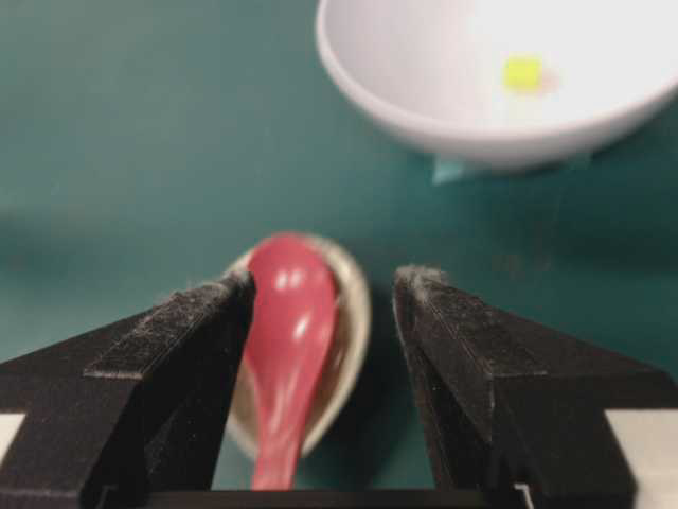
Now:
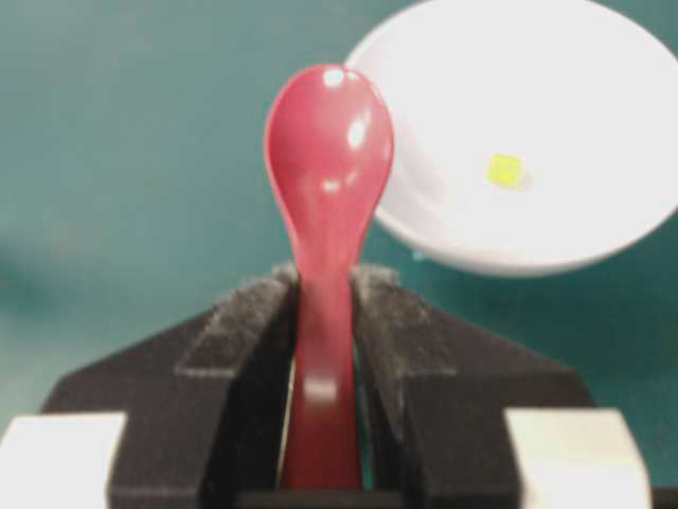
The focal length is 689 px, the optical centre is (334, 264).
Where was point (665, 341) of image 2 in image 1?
out of view
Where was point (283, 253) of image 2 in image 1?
[291, 191]
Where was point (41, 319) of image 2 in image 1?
[44, 284]
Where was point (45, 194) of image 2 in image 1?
[49, 167]
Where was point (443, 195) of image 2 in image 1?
[457, 104]
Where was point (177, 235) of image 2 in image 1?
[181, 188]
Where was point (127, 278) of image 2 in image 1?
[130, 234]
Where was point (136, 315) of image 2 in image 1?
[139, 269]
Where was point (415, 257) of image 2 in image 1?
[435, 177]
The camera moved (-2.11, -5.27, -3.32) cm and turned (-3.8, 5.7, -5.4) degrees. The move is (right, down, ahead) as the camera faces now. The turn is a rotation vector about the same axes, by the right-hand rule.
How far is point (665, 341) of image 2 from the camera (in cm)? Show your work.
Same point in image 1: out of view, so can't triangulate
Estimated depth ≈ 30.5 cm
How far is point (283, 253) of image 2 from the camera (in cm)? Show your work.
Same point in image 1: (291, 191)
Lens distortion: small
Corrected for the turn = (291, 191) rotated by (3.8, -5.7, 5.4) degrees = (230, 136)
Parallax in y = 136 - 253 = -117 px
Pixels from centre = 136 - 264 = -128 px
Depth = (focal length · move down - pixels from centre · move ahead) / parallax = (689 · (-5.27) - (-128) · (-3.32)) / (-117) = (-3631.03 - 424.96) / (-117) = -4055.99 / (-117) = 34.7 cm
